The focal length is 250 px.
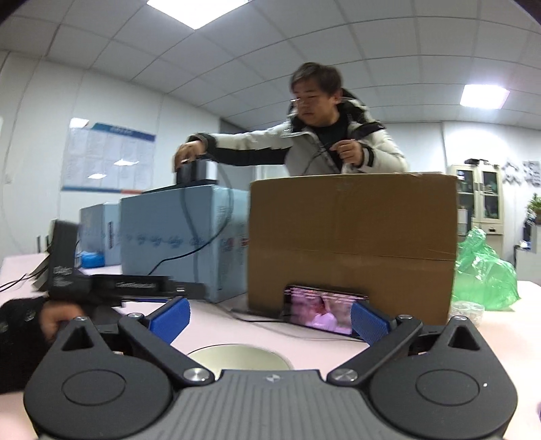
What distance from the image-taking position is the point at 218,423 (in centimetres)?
4.0

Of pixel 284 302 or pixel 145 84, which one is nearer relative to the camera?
pixel 284 302

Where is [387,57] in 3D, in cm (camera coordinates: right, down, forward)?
(117.0, -185.8, 188.0)

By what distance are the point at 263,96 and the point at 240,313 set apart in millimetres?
3292

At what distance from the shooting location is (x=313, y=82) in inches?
32.46

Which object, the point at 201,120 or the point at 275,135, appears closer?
the point at 275,135

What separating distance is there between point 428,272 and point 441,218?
0.304 feet

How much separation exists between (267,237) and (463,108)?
12.579 feet

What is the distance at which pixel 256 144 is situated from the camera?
39.41 inches

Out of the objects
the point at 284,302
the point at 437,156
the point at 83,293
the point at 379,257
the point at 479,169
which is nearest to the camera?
the point at 83,293

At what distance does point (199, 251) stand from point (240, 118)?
3.838 metres

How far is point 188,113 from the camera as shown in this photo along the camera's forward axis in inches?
123.50

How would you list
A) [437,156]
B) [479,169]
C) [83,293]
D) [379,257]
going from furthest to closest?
[437,156] > [479,169] > [379,257] > [83,293]

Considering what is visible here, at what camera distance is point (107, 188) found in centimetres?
228.6

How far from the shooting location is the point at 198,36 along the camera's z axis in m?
1.681

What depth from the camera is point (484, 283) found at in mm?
464

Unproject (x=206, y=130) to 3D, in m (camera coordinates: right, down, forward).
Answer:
(-1.000, -1.663, 3.508)

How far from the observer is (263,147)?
3.317 feet

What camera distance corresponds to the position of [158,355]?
0.203 ft

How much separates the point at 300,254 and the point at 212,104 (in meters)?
3.522

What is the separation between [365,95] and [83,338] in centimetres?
359.7

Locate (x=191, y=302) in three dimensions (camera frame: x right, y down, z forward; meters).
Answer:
(-0.197, 0.150, 0.581)

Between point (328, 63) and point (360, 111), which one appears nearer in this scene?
point (360, 111)
